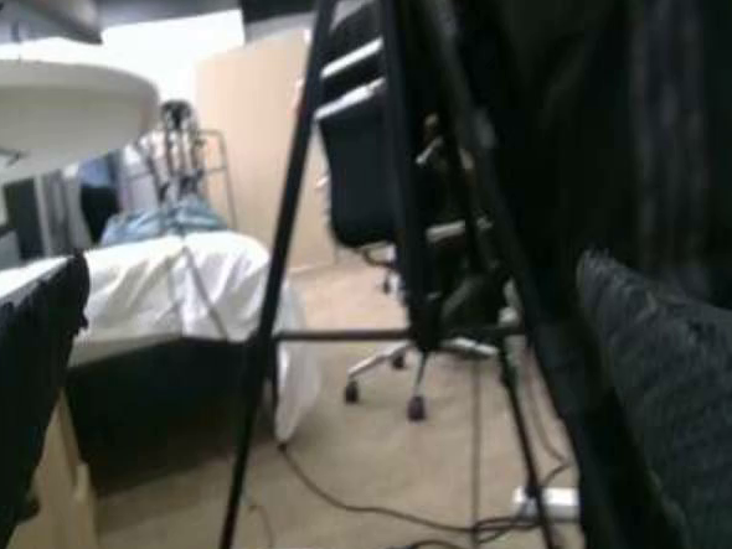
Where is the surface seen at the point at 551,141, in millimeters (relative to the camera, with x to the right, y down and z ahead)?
(162, -90, 567)

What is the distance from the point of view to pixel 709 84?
0.515m

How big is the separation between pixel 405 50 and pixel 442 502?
91.1 cm

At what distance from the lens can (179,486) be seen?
5.499ft

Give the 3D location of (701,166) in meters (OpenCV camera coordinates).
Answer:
(0.268, -0.066, 0.528)

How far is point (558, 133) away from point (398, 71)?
178 mm

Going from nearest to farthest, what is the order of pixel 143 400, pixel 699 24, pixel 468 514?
pixel 699 24, pixel 468 514, pixel 143 400

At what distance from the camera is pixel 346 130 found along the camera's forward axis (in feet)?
6.136

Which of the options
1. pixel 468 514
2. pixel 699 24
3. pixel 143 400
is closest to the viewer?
pixel 699 24

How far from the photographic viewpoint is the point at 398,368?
2.304m

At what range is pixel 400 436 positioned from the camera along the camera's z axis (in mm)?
1747

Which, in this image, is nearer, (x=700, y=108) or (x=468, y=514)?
(x=700, y=108)

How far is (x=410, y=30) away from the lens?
0.655m

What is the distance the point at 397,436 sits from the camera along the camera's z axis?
5.738 feet

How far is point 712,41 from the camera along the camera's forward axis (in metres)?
0.508

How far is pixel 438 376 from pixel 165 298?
977mm

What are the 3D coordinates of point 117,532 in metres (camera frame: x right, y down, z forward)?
(-0.645, 0.499, 1.484)

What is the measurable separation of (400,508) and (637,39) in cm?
101.9

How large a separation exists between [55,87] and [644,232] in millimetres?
557

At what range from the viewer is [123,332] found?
166.0 cm

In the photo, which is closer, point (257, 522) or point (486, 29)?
point (486, 29)

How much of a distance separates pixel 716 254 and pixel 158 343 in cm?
148.6
